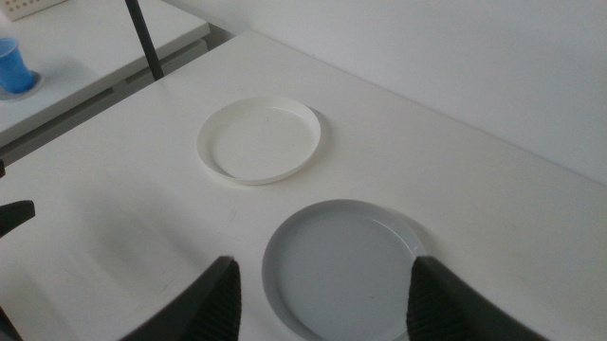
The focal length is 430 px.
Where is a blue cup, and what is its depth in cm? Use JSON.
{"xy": [17, 80], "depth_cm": 78.2}
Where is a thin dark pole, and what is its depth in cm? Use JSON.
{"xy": [139, 26], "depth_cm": 71.9}
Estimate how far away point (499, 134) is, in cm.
63.5
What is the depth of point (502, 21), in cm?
53.4
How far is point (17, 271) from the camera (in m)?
0.52
